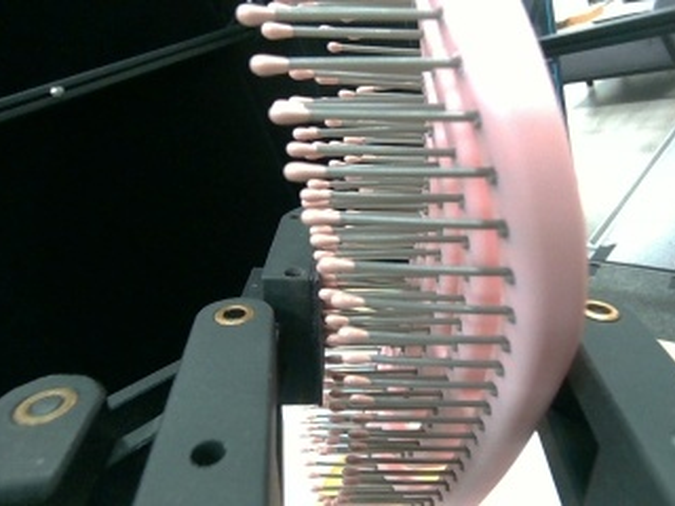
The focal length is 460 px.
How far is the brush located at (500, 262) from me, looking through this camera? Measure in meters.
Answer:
About 0.063 m.
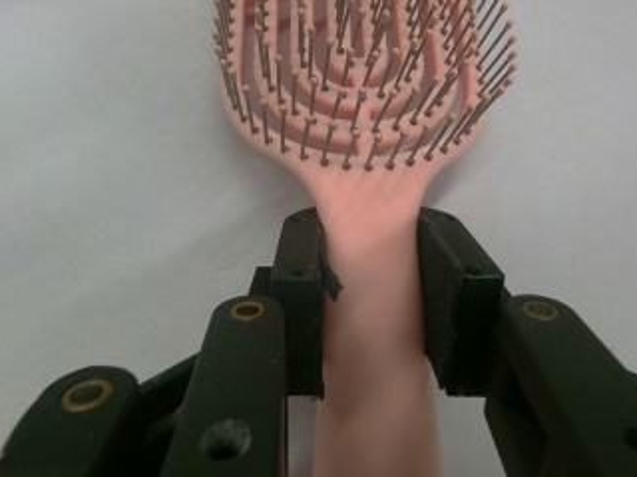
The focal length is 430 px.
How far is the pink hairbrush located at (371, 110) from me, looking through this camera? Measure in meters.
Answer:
About 0.091 m.
